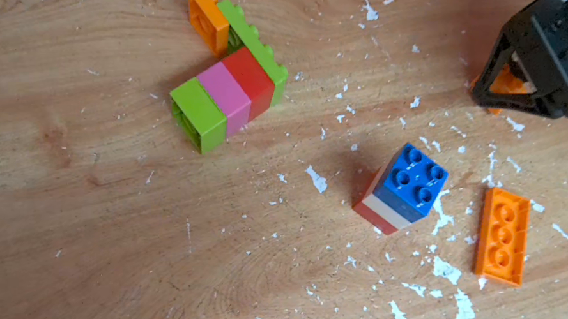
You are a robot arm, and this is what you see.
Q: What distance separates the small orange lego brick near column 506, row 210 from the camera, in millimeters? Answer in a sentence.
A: The range from the camera to the small orange lego brick near column 506, row 210 is 324 mm.
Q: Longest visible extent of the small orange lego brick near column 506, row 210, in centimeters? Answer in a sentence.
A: In real life, the small orange lego brick near column 506, row 210 is about 6.3 cm long.
